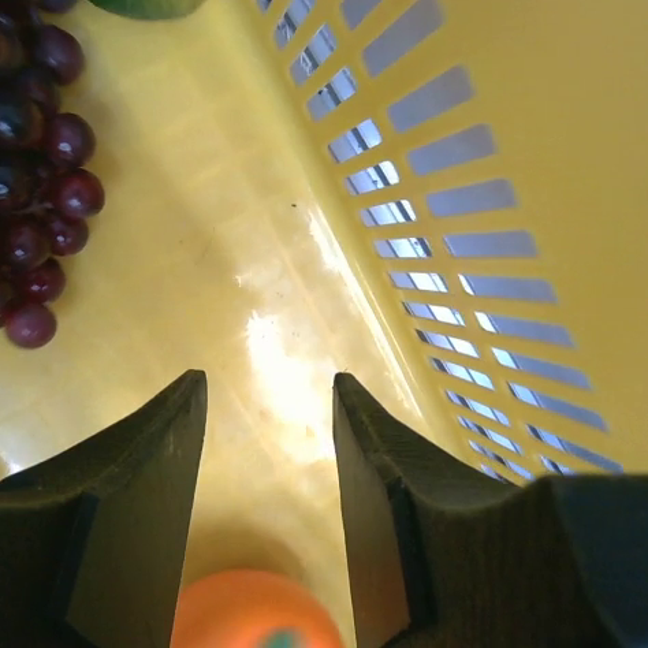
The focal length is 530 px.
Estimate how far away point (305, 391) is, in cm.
24.0
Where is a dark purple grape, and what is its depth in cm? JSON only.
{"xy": [56, 47], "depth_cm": 18.1}
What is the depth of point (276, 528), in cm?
24.8
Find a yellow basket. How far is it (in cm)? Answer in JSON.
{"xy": [454, 197], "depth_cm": 16.0}
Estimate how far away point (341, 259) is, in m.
0.234
